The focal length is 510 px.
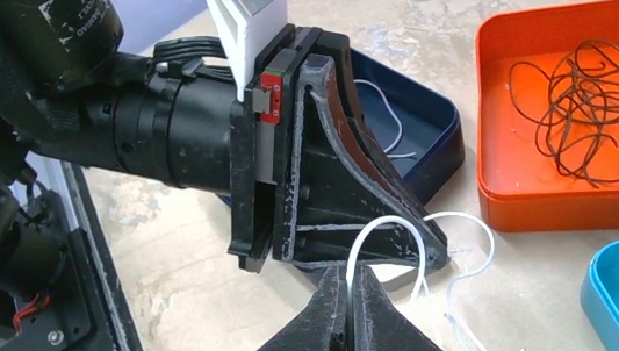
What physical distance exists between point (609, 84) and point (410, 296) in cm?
25.9

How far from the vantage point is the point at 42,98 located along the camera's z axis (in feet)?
0.702

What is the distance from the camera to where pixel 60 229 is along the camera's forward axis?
561mm

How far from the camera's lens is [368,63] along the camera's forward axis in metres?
0.477

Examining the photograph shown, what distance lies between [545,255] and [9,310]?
0.517 metres

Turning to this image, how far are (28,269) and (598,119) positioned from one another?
53.3cm

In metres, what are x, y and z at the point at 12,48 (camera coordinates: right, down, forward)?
(-0.103, -0.044, 0.190)

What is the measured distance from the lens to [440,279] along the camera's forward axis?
1.300 ft

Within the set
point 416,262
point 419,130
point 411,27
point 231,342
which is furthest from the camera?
point 411,27

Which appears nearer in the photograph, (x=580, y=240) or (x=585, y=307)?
(x=585, y=307)

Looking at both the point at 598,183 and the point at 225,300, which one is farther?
the point at 225,300

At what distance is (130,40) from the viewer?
2.387 ft

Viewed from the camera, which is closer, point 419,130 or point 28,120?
point 28,120

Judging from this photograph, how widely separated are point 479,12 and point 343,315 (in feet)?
1.655

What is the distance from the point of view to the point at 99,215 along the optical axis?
0.568 meters

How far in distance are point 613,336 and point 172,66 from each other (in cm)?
30.5

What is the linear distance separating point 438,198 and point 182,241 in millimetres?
253

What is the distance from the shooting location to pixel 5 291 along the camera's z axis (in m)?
0.494

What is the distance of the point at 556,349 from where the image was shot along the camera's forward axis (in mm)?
338

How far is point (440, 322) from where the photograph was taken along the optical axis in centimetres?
37.8

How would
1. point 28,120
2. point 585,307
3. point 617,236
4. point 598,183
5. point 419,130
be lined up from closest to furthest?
point 28,120 < point 585,307 < point 617,236 < point 598,183 < point 419,130

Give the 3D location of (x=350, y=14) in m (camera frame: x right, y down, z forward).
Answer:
(0.049, -0.184, 0.597)

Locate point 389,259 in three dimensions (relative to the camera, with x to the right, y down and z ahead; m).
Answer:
(0.041, 0.043, 0.253)
